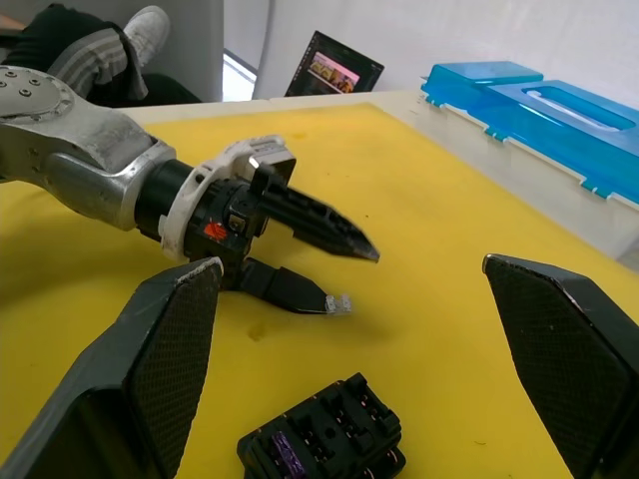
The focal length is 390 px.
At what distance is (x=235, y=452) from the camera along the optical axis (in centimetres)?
18.8

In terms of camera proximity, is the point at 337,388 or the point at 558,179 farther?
the point at 558,179

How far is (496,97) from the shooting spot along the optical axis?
532mm

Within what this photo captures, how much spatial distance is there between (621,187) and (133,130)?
1.604ft

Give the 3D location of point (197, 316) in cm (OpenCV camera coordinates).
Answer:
(-2.7, 1.8, 8.5)

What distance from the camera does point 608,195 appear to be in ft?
1.463

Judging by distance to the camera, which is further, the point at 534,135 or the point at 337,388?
the point at 534,135

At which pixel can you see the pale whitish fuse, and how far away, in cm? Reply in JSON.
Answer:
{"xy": [339, 302], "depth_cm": 27.6}

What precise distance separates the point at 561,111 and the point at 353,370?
0.475 meters

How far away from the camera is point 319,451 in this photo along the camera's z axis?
0.175 metres

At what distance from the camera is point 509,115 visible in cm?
52.2

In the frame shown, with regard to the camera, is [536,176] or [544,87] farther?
[544,87]

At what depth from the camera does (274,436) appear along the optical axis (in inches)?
6.87

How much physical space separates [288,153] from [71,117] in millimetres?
142

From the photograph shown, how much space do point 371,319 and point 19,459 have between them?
0.771 feet

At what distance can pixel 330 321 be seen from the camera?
26.2cm

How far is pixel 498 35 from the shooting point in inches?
34.69

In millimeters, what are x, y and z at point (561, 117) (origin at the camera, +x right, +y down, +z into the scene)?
(299, -147, 495)
